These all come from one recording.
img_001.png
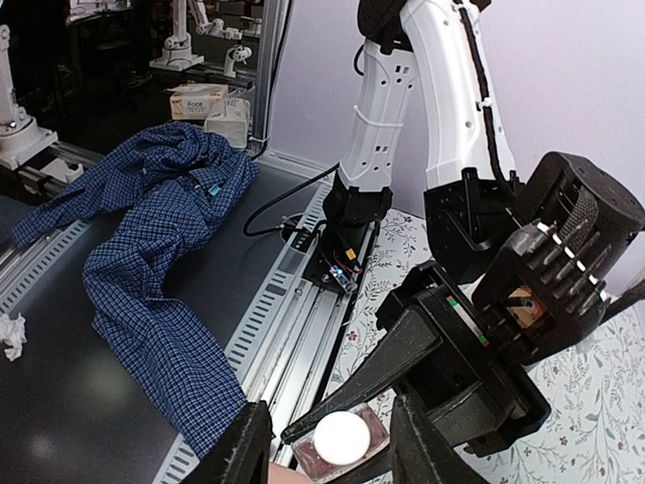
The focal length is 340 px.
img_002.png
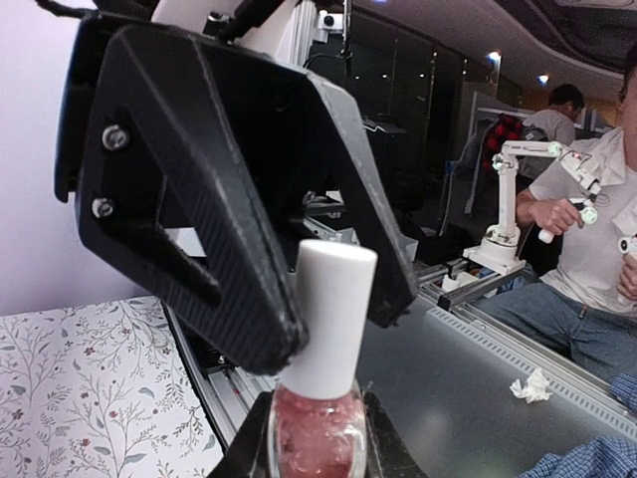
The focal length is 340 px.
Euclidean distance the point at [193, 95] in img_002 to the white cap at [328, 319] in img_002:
2.1 inches.
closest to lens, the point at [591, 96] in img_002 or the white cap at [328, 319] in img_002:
The white cap at [328, 319] in img_002.
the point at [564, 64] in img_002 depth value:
131.8 inches.
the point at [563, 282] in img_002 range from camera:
30.8 inches.
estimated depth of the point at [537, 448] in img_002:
12.6 inches.
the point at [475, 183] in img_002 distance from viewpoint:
55.4 inches.
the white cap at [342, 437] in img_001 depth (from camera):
3.3 inches.
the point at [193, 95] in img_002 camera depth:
2.6 inches.
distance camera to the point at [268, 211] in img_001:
24.2 inches.
